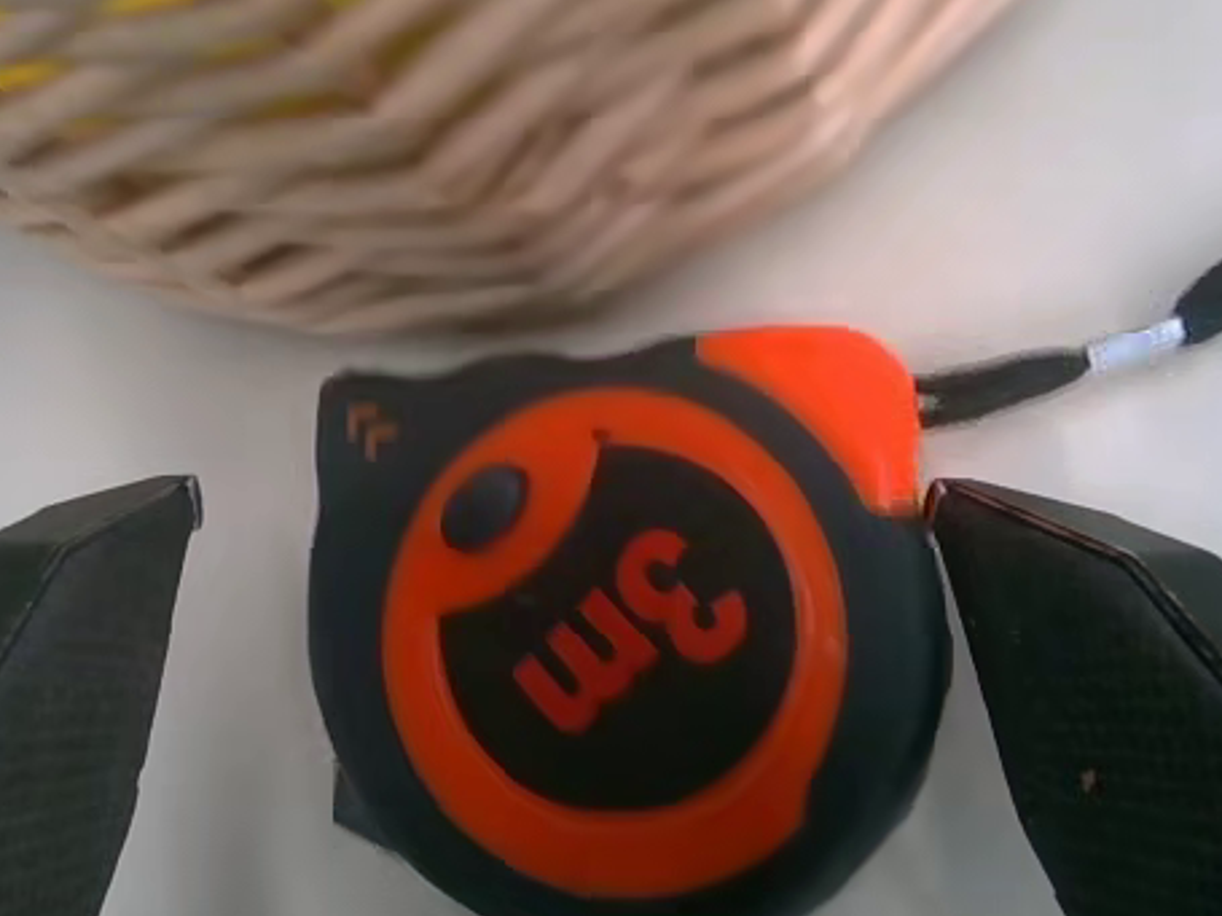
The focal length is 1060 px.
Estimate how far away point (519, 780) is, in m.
0.093
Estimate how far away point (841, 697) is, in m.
0.087
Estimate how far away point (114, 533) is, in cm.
8.2
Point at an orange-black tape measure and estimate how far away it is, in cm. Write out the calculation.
Pixel: (632, 646)
Endpoints: (317, 684), (944, 616)
Size in pixels = √((944 − 317)² + (684 − 616)²) = 631 px
Real size ≈ 5.9 cm
Depth = focal length × real size ÷ size in pixels = 1060 × 5.9 ÷ 631 = 9.9 cm
